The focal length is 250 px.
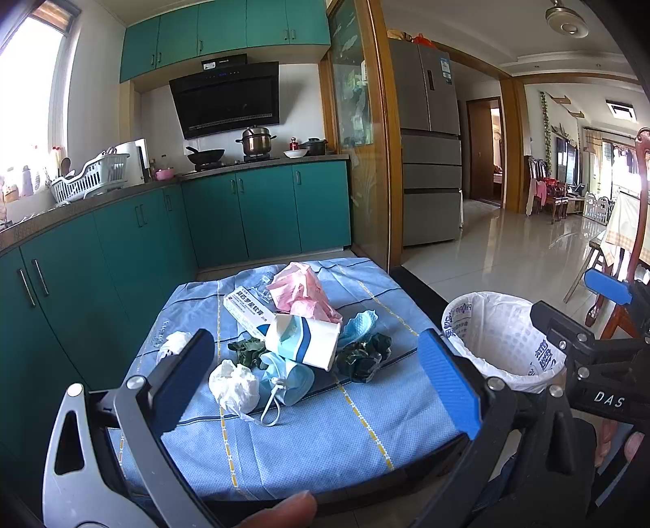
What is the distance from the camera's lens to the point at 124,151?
91.6 centimetres

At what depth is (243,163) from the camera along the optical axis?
1686 mm

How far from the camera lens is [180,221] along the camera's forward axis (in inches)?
61.94

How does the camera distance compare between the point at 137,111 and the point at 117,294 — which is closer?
the point at 117,294

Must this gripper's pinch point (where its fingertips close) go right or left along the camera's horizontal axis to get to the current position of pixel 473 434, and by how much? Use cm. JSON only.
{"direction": "right", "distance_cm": 5.1}

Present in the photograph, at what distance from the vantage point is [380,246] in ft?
5.176

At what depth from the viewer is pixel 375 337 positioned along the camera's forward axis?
0.319 metres

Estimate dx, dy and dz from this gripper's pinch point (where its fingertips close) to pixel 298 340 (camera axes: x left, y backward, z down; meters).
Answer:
(0.020, -0.162, 0.061)

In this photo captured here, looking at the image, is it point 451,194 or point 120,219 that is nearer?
point 120,219

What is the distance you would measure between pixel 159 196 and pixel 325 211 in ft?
4.019

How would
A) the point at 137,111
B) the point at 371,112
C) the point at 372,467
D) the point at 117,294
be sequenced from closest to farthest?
the point at 372,467 → the point at 117,294 → the point at 371,112 → the point at 137,111

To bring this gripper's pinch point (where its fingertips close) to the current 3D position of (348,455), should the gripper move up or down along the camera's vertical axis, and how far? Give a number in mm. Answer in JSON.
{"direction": "down", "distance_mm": 170}

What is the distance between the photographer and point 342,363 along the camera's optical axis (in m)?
0.293

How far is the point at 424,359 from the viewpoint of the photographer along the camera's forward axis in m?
0.102

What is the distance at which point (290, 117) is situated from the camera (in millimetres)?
2079

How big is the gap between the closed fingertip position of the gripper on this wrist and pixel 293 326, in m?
0.193

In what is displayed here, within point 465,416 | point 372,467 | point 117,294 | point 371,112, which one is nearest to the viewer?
point 465,416

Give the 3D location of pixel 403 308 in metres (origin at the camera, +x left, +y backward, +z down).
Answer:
(-0.170, -0.455, 0.090)

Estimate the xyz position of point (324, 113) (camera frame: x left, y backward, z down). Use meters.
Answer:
(-0.091, -2.091, -1.416)

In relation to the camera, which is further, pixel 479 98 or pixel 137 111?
pixel 479 98

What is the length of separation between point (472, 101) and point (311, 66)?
3.483 metres

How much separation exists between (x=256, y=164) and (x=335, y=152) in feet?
2.530

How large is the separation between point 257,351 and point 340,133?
6.602 feet

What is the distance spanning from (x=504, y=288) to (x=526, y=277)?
357mm

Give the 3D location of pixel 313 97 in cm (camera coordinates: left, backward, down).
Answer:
(1.7, -205.1, -159.1)

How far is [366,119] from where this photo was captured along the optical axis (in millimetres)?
1403

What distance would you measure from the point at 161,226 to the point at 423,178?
1.931m
